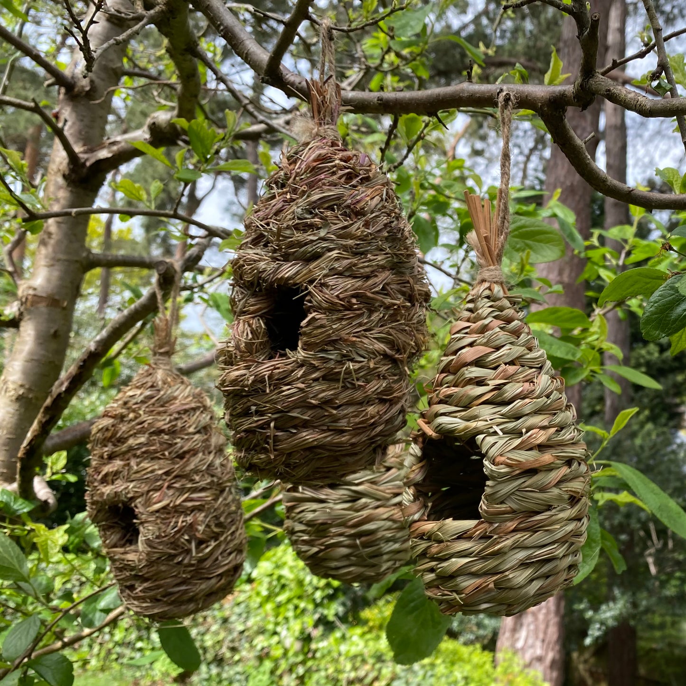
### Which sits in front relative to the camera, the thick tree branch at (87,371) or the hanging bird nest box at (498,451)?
The hanging bird nest box.

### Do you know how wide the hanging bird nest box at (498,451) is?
0.079 m.

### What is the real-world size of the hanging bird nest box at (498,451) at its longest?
0.235 m.

